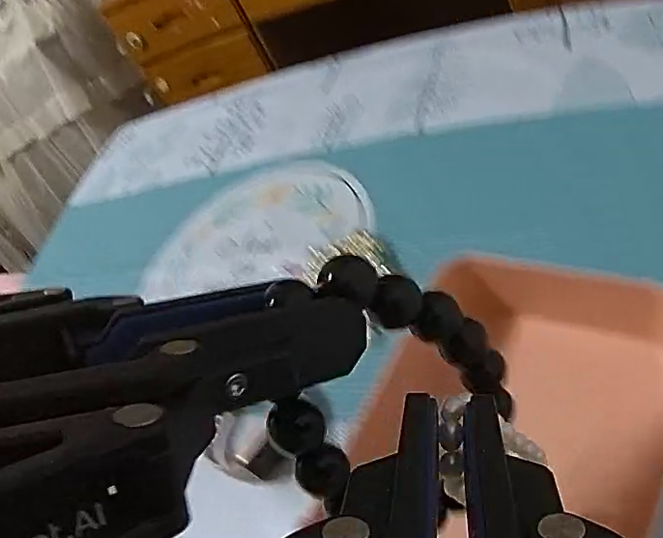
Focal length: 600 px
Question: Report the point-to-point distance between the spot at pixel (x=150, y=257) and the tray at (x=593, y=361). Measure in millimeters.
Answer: 379 millimetres

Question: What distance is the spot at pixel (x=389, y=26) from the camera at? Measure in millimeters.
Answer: 1003 millimetres

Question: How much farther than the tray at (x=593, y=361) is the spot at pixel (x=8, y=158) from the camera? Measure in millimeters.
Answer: 1255 millimetres

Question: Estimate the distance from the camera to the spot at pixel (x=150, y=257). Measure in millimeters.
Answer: 505 millimetres

